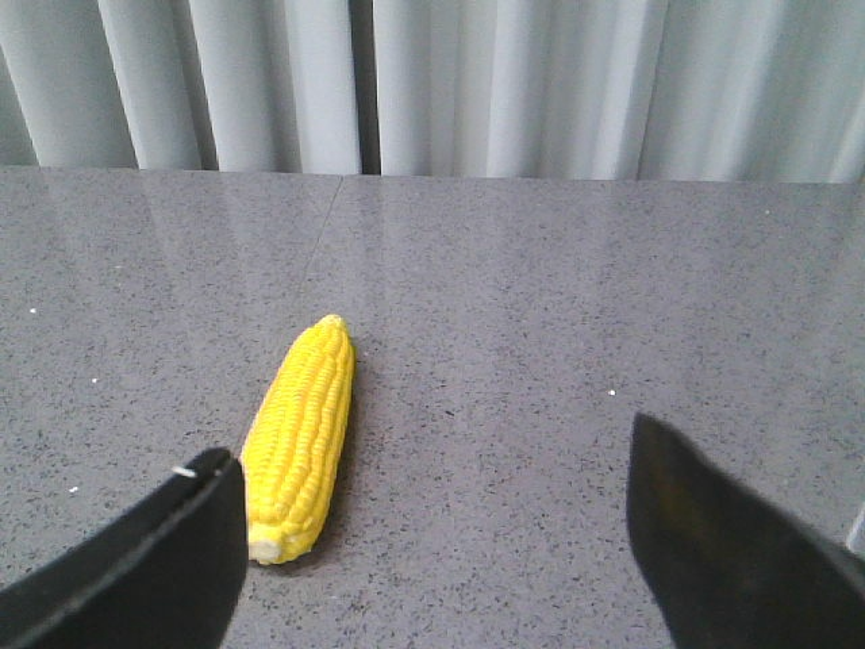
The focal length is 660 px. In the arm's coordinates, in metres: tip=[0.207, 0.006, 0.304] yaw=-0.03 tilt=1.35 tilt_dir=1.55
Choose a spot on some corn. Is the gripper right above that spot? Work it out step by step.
Corn: pixel (289, 459)
Spot straight below the gripper: below the image
Offset right in the image ≈ -0.077 m
Offset up in the image ≈ 0.148 m
Image right, in the arm's axes = (cos(yaw), sin(yaw)) = (cos(-0.03), sin(-0.03)) = (1.000, -0.030)
Image up, in the arm's axes = (-sin(yaw), cos(yaw)) = (0.030, 1.000)
Move = offset right * image right + offset up * image up = -0.077 * (1.000, -0.030) + 0.148 * (0.030, 1.000) = (-0.073, 0.150) m
Target = tip + move = (0.207, 0.006) + (-0.073, 0.150) = (0.134, 0.156) m
Length of the move = sqrt((-0.073)^2 + 0.150^2) = 0.167 m
Lined up (within 0.02 m)? 0.167 >= 0.02, so no
